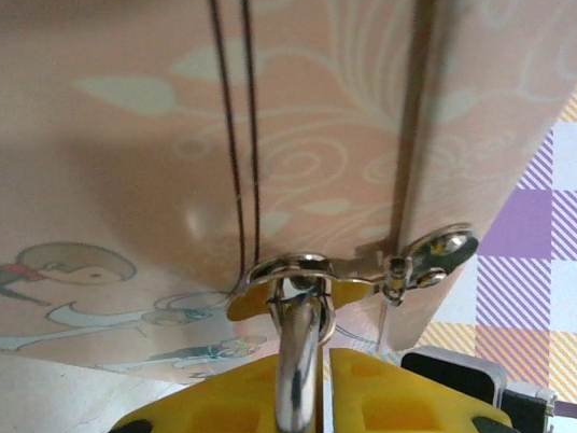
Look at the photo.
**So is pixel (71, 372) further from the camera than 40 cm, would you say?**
No.

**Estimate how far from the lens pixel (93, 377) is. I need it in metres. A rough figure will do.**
0.19 m.

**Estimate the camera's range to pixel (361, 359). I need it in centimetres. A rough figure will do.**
8 cm.

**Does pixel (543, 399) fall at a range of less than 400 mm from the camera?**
Yes.

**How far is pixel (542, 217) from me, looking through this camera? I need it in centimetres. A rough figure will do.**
52 cm.

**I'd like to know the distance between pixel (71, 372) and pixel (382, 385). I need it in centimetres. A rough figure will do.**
15 cm.

